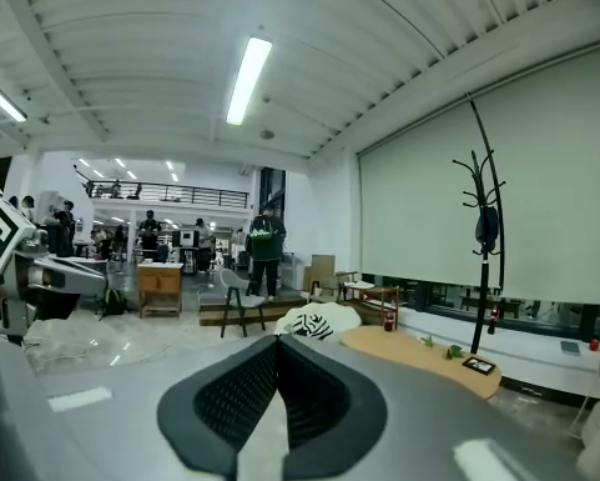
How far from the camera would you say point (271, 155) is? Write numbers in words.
Three hundred twenty centimetres.
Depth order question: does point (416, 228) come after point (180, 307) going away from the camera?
No.
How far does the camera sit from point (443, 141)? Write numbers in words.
One hundred sixty-two centimetres.
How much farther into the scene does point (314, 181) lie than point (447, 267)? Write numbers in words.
One hundred eighty-seven centimetres.
